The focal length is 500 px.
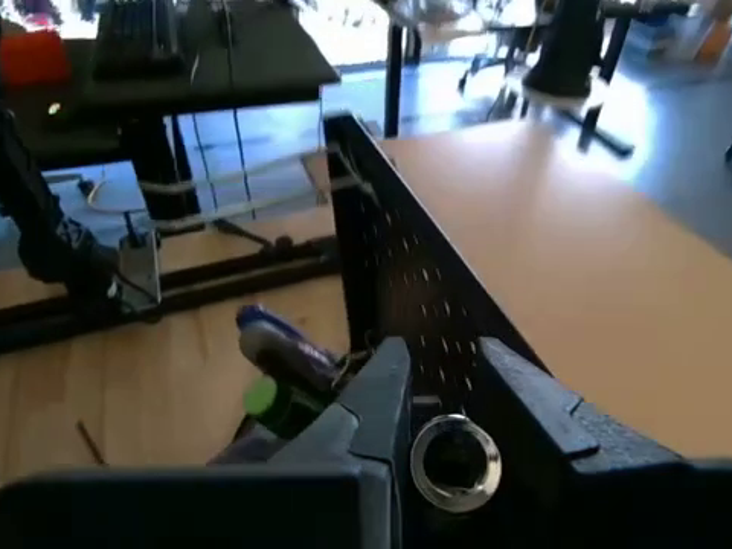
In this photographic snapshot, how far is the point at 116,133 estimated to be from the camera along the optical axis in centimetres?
93.2

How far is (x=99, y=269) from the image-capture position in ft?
2.259

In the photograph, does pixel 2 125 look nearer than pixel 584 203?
Yes

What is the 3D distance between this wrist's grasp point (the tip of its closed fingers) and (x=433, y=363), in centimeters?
16.7

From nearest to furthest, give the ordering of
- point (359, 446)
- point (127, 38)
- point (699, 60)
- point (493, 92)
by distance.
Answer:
1. point (359, 446)
2. point (127, 38)
3. point (493, 92)
4. point (699, 60)

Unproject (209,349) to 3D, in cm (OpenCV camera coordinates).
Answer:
(-21.7, 10.6, 70.8)

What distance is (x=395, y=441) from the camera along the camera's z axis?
2.58 inches

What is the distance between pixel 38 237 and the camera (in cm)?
61.4

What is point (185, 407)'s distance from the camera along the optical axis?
639 mm

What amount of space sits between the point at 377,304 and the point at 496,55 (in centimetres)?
341.7

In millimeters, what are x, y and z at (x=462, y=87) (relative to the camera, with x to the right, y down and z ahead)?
(630, -1206, 3157)

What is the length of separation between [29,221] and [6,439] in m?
0.259

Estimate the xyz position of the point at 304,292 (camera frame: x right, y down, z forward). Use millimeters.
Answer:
(-96, 28, 794)

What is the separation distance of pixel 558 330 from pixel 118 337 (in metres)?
0.650

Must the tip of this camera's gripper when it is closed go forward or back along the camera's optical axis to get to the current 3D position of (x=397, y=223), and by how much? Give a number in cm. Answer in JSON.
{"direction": "forward", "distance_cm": 15.5}

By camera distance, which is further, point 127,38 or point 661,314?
point 127,38

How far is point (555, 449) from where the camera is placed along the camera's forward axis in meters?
0.060

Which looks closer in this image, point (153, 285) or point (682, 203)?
point (153, 285)

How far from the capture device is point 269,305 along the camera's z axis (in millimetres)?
771

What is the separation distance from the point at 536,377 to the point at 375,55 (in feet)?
11.815

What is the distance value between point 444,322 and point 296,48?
98.4cm

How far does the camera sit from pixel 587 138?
277.9 cm

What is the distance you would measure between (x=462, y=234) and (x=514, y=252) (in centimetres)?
10.5

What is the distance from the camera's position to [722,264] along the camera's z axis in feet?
2.825

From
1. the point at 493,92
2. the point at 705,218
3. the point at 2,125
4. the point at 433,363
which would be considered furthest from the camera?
the point at 493,92

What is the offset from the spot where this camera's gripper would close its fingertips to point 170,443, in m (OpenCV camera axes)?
(-0.250, 0.183, 0.495)

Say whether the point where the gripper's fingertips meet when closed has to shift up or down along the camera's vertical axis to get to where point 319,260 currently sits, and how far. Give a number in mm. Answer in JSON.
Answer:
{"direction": "up", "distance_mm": 43}
